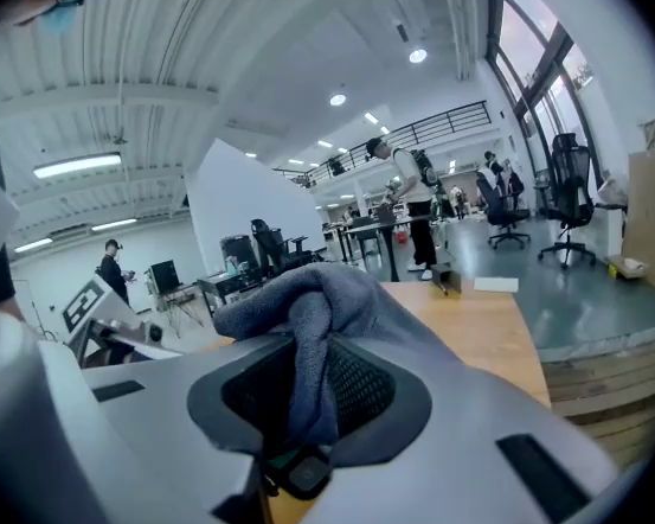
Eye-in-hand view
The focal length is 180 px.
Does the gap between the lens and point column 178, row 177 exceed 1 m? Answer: yep
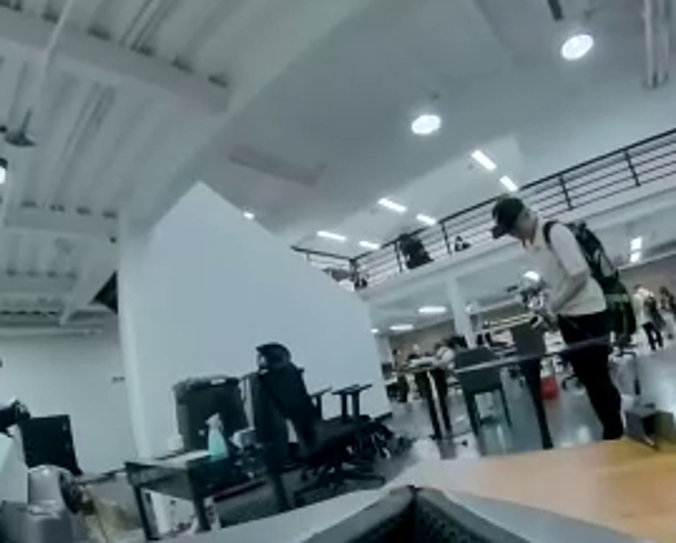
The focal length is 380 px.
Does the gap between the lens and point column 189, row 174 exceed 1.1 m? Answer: yep
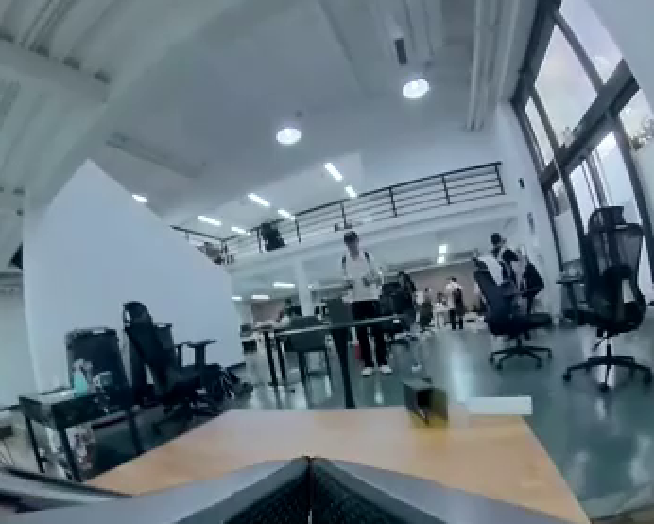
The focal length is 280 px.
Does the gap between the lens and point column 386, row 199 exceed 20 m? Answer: nope
